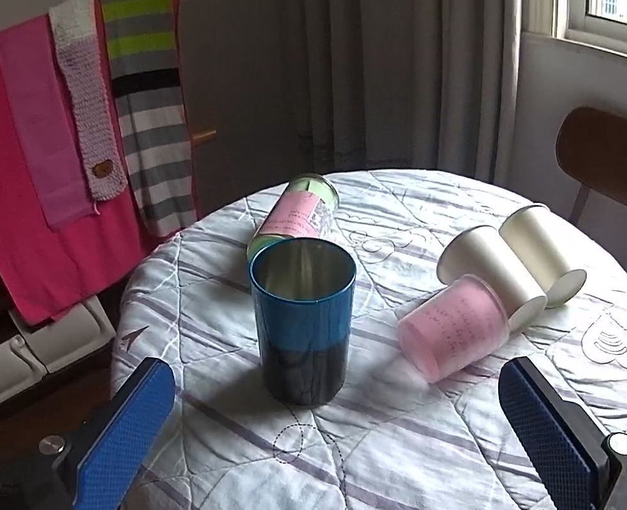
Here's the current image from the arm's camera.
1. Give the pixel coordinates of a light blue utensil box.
light blue utensil box not found
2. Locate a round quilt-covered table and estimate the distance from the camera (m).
407,466, 0.224 metres
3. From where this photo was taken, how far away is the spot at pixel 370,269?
0.400 metres
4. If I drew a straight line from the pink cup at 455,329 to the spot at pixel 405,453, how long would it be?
0.092 metres
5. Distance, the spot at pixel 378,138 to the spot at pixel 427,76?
0.297 metres
